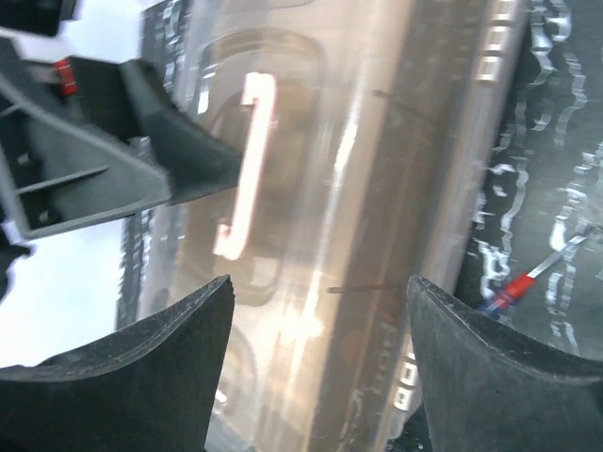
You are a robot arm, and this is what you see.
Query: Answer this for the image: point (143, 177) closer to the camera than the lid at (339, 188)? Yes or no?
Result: Yes
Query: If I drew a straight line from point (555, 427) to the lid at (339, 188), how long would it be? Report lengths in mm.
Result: 190 mm
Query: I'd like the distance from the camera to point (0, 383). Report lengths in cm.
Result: 4.5 cm
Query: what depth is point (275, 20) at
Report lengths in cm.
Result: 25.8 cm
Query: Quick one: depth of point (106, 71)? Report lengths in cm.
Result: 26.8 cm
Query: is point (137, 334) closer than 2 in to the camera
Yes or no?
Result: No
